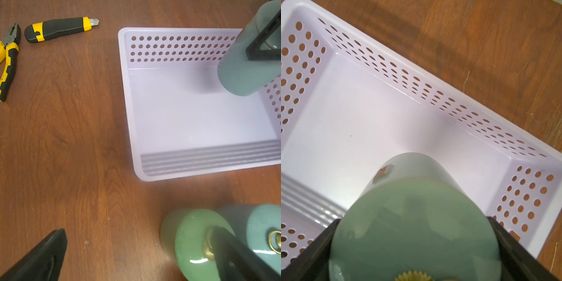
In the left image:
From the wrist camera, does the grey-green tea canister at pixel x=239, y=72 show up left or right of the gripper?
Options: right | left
right
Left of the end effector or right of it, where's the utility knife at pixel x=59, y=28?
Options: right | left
left
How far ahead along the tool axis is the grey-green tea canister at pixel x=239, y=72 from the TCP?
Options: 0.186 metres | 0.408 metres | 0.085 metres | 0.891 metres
0.186 metres
